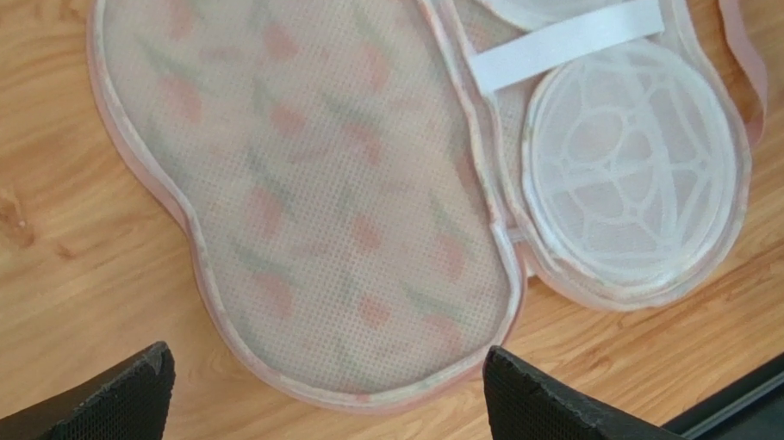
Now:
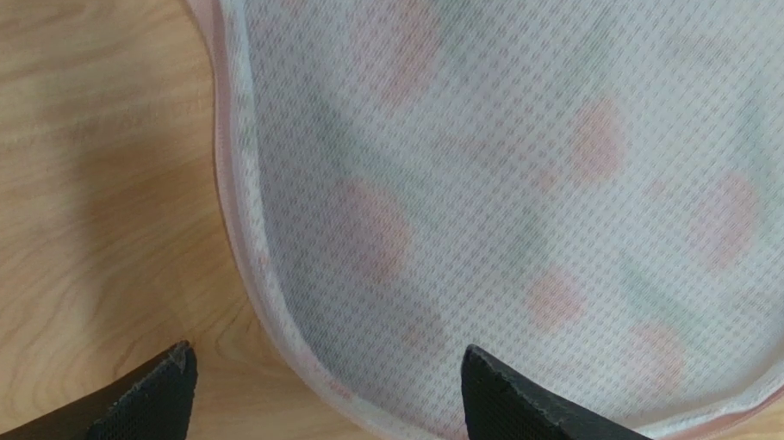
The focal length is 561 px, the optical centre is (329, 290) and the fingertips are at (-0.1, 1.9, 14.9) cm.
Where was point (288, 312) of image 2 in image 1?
[241, 340]
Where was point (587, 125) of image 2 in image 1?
[357, 227]
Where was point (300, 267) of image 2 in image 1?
[243, 319]
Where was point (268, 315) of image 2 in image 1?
[231, 342]
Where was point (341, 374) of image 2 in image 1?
[275, 368]
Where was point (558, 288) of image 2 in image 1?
[374, 305]
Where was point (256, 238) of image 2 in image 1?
[218, 305]
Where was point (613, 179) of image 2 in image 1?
[381, 248]
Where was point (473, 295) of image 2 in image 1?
[331, 317]
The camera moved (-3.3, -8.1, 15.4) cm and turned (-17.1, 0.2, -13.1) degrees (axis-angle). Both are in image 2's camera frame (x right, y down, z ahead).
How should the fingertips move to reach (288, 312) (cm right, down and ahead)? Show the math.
In image 1: (241, 340)
Lens distortion: small
Corrected for the turn = (241, 340) rotated by (17.1, -0.2, 13.1) degrees = (247, 150)
Disparity in y = 150 - 312 = -162 px
Pixels from centre = 150 - 290 = -140 px
Depth = (focal length * move down - pixels from centre * move ahead) / disparity = (561 * (-8.1) - (-140) * 15.4) / (-162) = (-4544.1 - (-2156)) / (-162) = -2388.1 / (-162) = 14.7 cm
Right of the camera = (x - centre x) * depth / focal length = (288 - 329) * 14.7 / 561 = -1.1 cm
Down from the camera = (y - centre y) * depth / focal length = (312 - 290) * 14.7 / 561 = 0.6 cm
Offset = (right, down, depth) - fingertips = (-1.1, 0.6, 14.7) - (-0.1, 1.9, 14.9) = (-1.0, -1.3, -0.2) cm
Between the fingers? maybe
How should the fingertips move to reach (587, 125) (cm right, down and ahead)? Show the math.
In image 1: (357, 227)
Lens distortion: small
Corrected for the turn = (357, 227) rotated by (17.1, -0.2, 13.1) degrees = (392, 56)
Disparity in x = 392 - 587 = -195 px
Pixels from centre = 392 - 329 = 63 px
Depth = (focal length * move right - pixels from centre * move ahead) / disparity = (561 * (-3.3) - 63 * 15.4) / (-195) = (-1851.3 - 970.2) / (-195) = -2821.5 / (-195) = 14.5 cm
Right of the camera = (x - centre x) * depth / focal length = (587 - 329) * 14.5 / 561 = 6.7 cm
Down from the camera = (y - centre y) * depth / focal length = (125 - 290) * 14.5 / 561 = -4.3 cm
Offset = (right, down, depth) - fingertips = (6.7, -4.3, 14.5) - (-0.1, 1.9, 14.9) = (6.8, -6.2, -0.4) cm
Between the fingers? no
